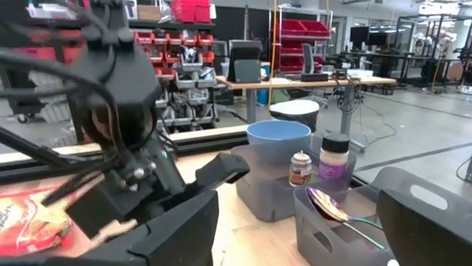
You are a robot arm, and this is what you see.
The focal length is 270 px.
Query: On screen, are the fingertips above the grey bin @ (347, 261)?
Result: Yes.
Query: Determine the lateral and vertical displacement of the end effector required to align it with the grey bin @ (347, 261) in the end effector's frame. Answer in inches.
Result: 2.6 inches to the right; 5.5 inches down.
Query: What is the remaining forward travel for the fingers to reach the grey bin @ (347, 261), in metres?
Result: 0.120 metres.
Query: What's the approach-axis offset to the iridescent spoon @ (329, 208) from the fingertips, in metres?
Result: 0.218 metres.
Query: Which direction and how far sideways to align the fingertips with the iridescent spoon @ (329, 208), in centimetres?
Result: 6.6 centimetres to the right.
